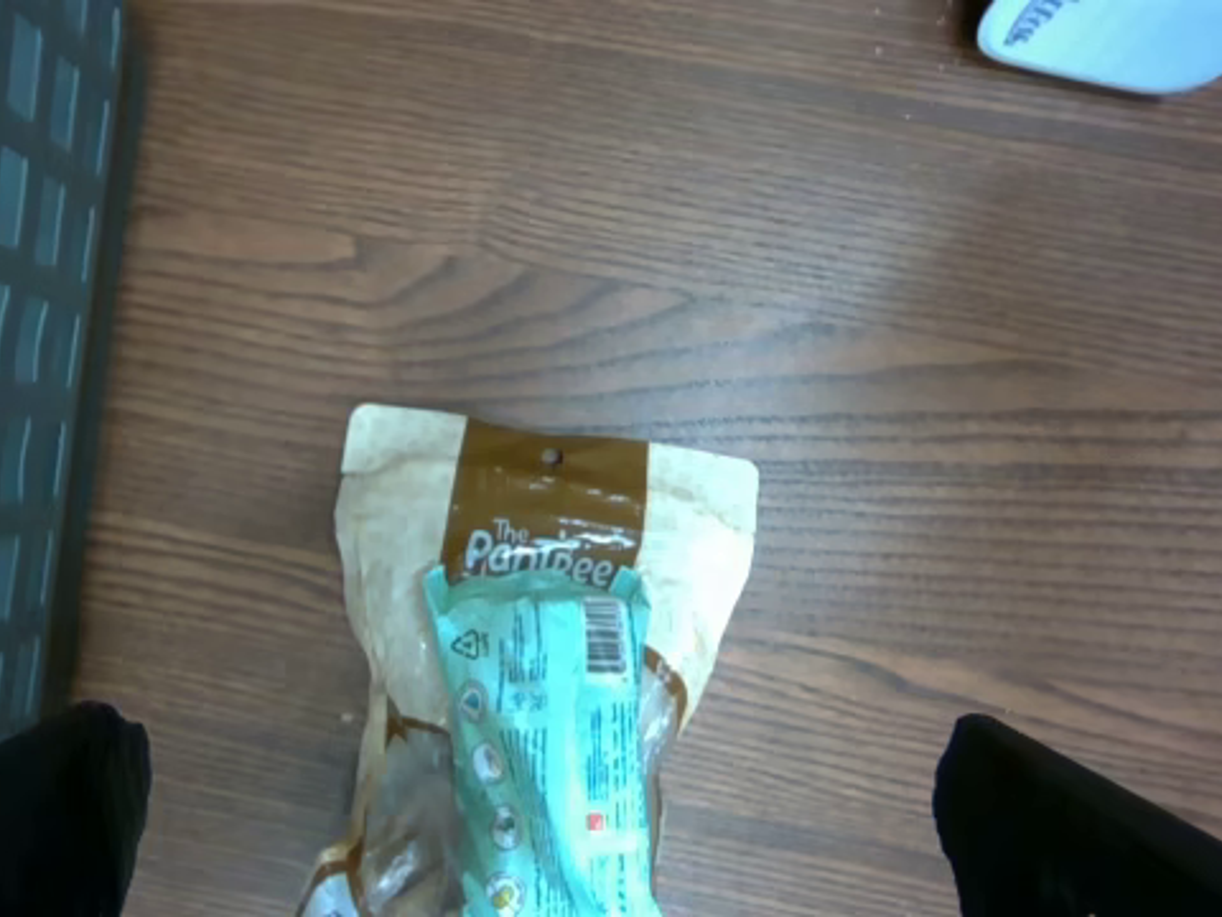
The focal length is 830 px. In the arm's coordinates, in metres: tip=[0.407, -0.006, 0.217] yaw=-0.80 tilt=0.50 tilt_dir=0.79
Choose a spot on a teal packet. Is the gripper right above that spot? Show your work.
Teal packet: at (538, 632)
Spot straight below the gripper: (532, 584)
Gap right in the image ≈ 0.002 m
Gap up in the image ≈ -0.014 m
Image right, in the arm's axes = (cos(yaw), sin(yaw)) = (cos(-0.80), sin(-0.80)) = (0.697, -0.717)
Image up, in the arm's axes = (-sin(yaw), cos(yaw)) = (0.717, 0.697)
Move = gap right × image right + gap up × image up = 0.002 × (0.697, -0.717) + (-0.014) × (0.717, 0.697) = (-0.009, -0.011) m
Target = tip + move = (0.407, -0.006) + (-0.009, -0.011) = (0.398, -0.017) m
Length of the move = √((-0.009)² + (-0.011)²) = 0.014 m
Lined up (within 0.02 m)? 0.014 < 0.02, so yes
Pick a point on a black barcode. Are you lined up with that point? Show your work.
Black barcode: at (607, 610)
Spot straight below the gripper: (532, 584)
Gap right in the image ≈ 0.025 m
Gap up in the image ≈ -0.007 m
Image right, in the arm's axes = (cos(yaw), sin(yaw)) = (cos(-0.80), sin(-0.80)) = (0.697, -0.717)
Image up, in the arm's axes = (-sin(yaw), cos(yaw)) = (0.717, 0.697)
Move = gap right × image right + gap up × image up = 0.025 × (0.697, -0.717) + (-0.007) × (0.717, 0.697) = (0.012, -0.023) m
Target = tip + move = (0.407, -0.006) + (0.012, -0.023) = (0.419, -0.029) m
Length of the move = √(0.012² + (-0.023)²) = 0.026 m
Lined up (within 0.02 m)? 0.026 ≥ 0.02, so no
